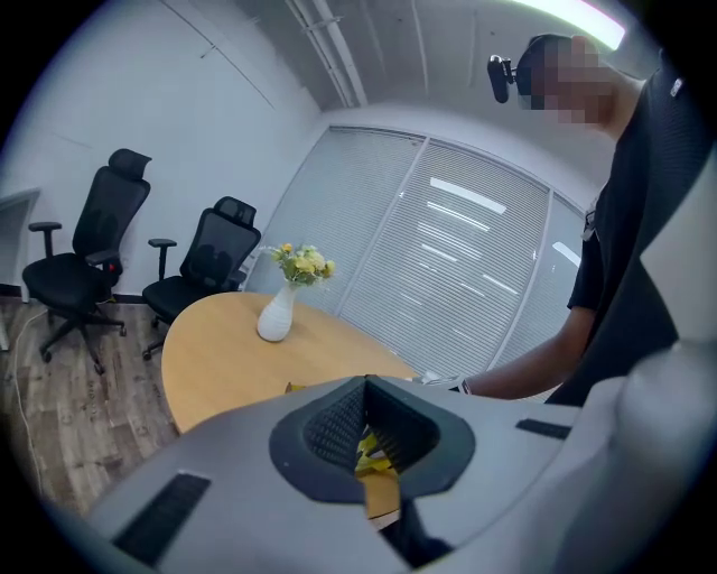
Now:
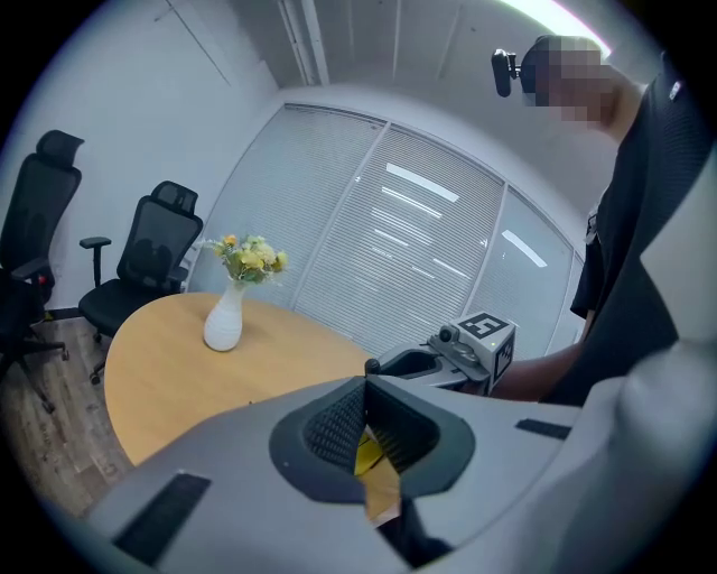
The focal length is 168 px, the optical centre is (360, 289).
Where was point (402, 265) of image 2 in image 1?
[451, 280]
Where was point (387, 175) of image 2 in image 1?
[430, 189]
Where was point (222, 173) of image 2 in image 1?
[277, 191]
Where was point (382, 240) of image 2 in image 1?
[429, 254]
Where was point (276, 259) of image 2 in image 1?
[325, 266]
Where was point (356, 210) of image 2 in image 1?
[401, 224]
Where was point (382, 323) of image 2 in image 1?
[424, 336]
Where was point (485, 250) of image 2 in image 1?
[534, 263]
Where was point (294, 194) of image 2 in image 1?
[342, 210]
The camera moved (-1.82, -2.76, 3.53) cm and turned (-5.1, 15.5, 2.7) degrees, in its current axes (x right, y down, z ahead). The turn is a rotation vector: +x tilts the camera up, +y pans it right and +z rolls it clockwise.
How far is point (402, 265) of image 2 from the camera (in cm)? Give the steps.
Match in image 1: (451, 280)
Lens distortion: small
Without the rotation = (451, 280) rotated by (5.1, -15.5, -2.7) degrees = (398, 264)
Parallax in x = 398 - 402 = -4 px, too small to triangulate
Estimated depth ≈ 108.4 cm
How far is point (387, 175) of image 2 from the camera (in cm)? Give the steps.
Match in image 1: (430, 189)
Lens distortion: too large to triangulate
Estimated depth ≈ 107.0 cm
